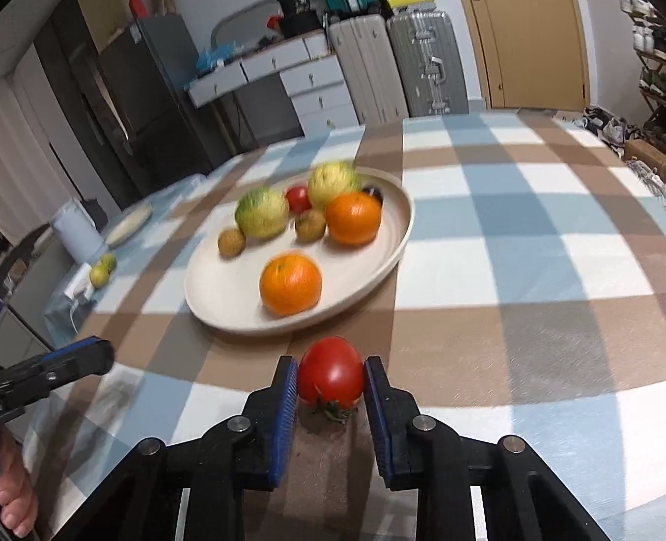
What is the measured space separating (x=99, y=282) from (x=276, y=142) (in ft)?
6.21

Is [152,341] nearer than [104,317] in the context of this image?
Yes

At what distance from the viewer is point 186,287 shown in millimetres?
226

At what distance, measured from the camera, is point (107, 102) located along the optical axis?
63.80 inches

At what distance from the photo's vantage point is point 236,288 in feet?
0.80

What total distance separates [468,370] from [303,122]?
1845mm

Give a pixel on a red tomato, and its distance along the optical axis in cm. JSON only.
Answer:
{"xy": [331, 371], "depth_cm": 11.2}

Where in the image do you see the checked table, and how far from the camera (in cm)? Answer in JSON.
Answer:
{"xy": [536, 258], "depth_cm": 17.6}

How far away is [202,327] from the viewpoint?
227 millimetres

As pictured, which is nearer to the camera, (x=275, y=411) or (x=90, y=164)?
(x=275, y=411)

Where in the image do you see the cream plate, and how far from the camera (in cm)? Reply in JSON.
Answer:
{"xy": [222, 303], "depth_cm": 23.1}

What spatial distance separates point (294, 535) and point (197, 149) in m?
2.21

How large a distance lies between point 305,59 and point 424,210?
164.1 centimetres

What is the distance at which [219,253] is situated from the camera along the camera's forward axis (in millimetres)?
282

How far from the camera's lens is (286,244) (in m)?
0.27

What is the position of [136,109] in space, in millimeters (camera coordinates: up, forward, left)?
(1222, 1631, 1420)

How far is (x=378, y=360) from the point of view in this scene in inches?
4.56

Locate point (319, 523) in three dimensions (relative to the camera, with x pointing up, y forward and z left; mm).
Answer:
(-115, 102, 6)

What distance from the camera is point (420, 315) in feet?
0.57

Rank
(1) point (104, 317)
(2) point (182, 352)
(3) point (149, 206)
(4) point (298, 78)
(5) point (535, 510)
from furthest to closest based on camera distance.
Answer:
(4) point (298, 78) → (3) point (149, 206) → (1) point (104, 317) → (2) point (182, 352) → (5) point (535, 510)
